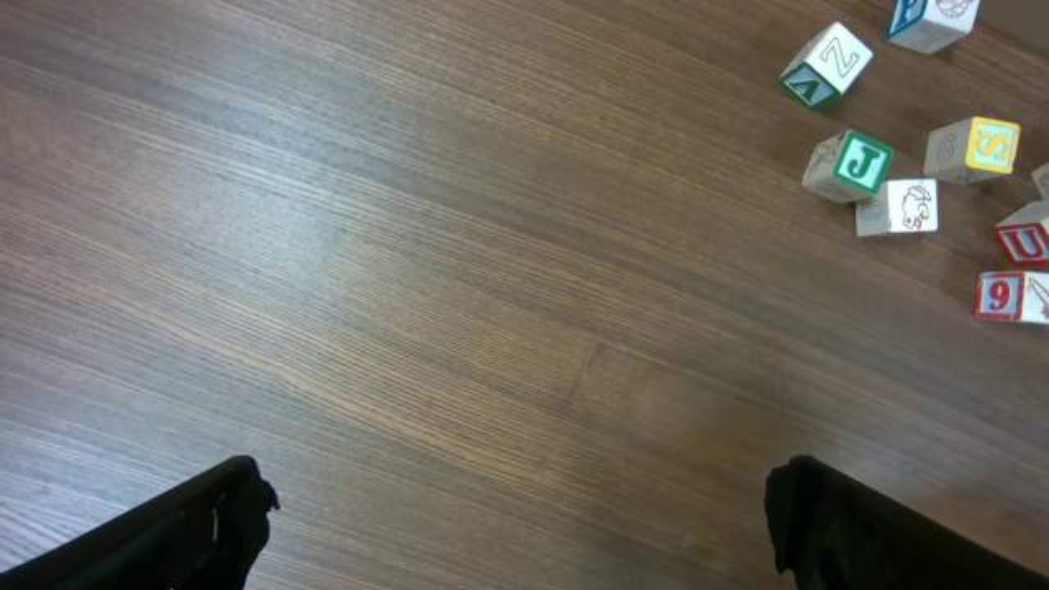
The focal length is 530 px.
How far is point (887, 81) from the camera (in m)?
0.340
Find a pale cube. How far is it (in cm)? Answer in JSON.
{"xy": [831, 59], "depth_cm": 30.5}
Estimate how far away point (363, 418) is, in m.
0.314
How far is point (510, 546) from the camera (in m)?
0.322
